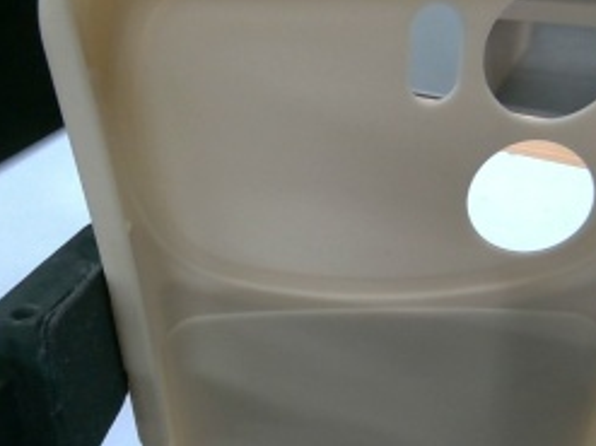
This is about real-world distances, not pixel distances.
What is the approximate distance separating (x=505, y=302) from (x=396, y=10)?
1.71 inches

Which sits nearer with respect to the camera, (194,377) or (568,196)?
(194,377)

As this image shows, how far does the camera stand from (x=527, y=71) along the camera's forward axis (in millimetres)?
1761

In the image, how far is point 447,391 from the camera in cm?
8.2

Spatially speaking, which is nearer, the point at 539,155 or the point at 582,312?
the point at 582,312

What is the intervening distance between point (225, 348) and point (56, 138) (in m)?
0.501

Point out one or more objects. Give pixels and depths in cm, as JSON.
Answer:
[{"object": "cream phone case", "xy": [399, 225], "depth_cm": 7.1}]

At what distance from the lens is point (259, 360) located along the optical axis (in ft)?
0.265

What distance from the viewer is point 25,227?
41.0 centimetres

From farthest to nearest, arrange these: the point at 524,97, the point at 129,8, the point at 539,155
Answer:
1. the point at 524,97
2. the point at 539,155
3. the point at 129,8

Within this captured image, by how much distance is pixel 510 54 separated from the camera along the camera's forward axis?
67.20 inches

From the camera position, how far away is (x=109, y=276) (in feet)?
0.234

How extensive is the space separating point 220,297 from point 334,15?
4.3cm

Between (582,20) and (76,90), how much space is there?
1.481 meters

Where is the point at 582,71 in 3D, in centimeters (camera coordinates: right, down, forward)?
(97.3, -51.9, 170.5)

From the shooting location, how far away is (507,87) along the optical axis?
1686 mm

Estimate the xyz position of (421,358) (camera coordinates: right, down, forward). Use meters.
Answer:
(0.019, 0.021, 0.080)

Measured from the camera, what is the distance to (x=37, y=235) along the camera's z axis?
401 mm
